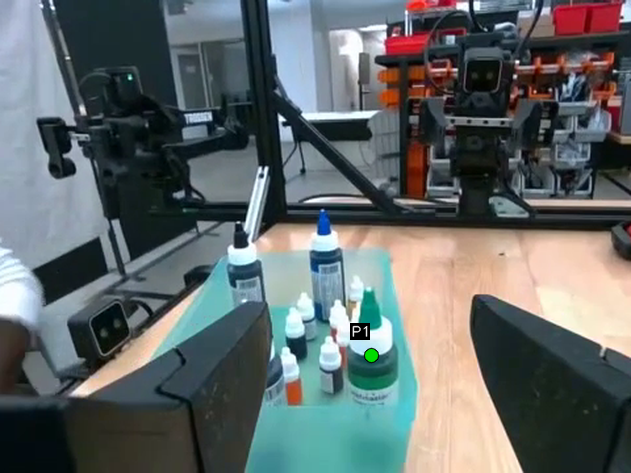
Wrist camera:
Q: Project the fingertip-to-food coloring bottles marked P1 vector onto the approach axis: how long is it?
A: Looks like 0.123m.
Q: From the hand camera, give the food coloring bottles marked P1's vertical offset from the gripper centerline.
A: Just 0.103m down.
